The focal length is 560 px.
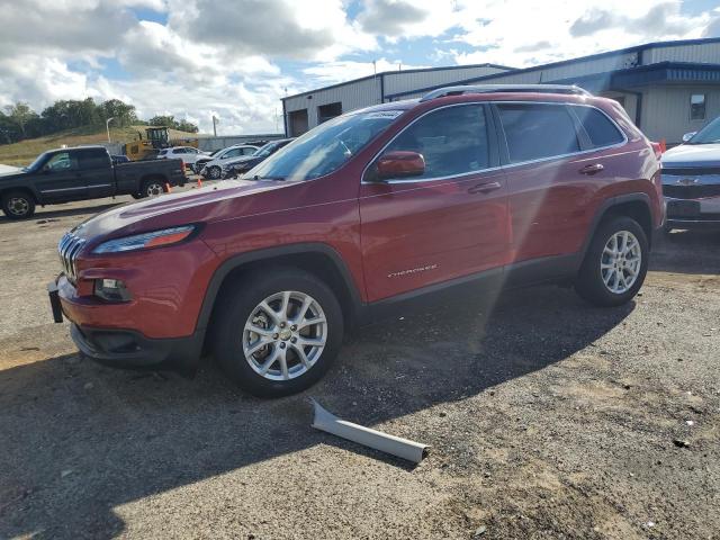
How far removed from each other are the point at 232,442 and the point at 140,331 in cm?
81

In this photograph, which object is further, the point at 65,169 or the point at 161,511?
the point at 65,169

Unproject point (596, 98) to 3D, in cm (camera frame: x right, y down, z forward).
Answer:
(212, -154, 500)

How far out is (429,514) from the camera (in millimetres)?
2434

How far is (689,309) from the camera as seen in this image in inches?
200

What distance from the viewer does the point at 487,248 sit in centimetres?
420

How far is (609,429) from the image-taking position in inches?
121

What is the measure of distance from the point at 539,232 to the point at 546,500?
245 cm

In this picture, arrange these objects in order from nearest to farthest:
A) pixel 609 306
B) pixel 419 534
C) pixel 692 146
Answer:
pixel 419 534 → pixel 609 306 → pixel 692 146

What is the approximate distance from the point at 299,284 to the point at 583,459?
1844mm

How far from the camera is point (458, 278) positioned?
4098mm

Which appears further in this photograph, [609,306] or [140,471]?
[609,306]

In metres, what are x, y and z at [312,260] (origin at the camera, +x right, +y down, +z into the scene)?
(-0.31, -0.06, 3.63)

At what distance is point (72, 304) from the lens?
333cm

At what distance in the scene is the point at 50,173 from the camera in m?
16.5

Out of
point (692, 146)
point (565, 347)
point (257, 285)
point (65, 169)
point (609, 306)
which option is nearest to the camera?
point (257, 285)

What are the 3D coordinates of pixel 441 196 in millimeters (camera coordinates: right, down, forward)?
(574, -518, 3926)

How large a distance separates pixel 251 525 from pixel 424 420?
1213mm

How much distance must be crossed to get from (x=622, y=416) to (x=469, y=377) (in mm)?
974

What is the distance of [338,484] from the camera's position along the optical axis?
2676 mm

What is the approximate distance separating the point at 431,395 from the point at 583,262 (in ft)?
7.24

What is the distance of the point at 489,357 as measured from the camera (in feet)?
13.5

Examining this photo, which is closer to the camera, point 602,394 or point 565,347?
point 602,394
